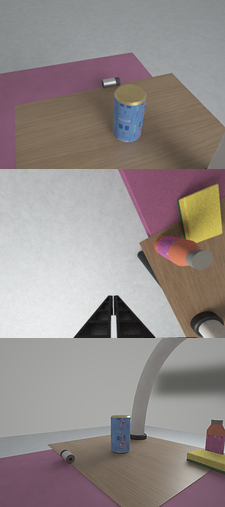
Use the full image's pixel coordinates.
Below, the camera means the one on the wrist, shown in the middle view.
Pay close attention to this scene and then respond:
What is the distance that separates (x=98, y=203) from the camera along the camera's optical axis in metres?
0.91

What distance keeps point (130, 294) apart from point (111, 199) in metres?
1.07

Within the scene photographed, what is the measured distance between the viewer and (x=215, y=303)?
30.2 cm

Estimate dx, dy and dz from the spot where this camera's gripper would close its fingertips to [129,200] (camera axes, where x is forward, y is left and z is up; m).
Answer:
(0.781, -0.154, 0.544)

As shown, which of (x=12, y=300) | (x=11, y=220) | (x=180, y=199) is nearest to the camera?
(x=180, y=199)

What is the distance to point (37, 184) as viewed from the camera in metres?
0.87

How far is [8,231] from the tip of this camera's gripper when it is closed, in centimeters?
139.7

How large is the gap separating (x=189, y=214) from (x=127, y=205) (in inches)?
31.14

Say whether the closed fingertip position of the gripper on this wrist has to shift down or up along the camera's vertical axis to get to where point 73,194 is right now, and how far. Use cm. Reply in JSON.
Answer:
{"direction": "up", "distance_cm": 59.3}

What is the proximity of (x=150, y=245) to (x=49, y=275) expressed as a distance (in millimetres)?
1232

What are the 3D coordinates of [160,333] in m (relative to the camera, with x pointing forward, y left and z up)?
(1.369, -0.677, -1.127)

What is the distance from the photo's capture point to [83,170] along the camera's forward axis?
0.83 meters

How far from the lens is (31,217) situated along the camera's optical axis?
946mm

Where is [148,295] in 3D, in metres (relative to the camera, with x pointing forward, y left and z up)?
(1.191, -0.443, -0.516)

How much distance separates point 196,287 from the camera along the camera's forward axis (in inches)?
11.29

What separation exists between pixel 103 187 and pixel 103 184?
2.2 centimetres

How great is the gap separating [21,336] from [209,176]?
2.38 metres

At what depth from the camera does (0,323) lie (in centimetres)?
133.7

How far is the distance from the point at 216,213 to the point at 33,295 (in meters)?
1.67

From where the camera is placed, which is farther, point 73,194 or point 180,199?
point 73,194

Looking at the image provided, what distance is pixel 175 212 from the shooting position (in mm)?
231

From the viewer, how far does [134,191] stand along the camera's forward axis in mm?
219

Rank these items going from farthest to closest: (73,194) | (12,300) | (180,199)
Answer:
(12,300)
(73,194)
(180,199)

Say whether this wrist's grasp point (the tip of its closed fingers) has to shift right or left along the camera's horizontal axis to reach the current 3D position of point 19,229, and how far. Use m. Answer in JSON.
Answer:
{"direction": "left", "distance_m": 0.944}

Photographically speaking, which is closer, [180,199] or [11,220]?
[180,199]

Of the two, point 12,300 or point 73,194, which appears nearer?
point 73,194

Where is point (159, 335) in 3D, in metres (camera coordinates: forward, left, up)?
(1.378, -0.663, -1.156)
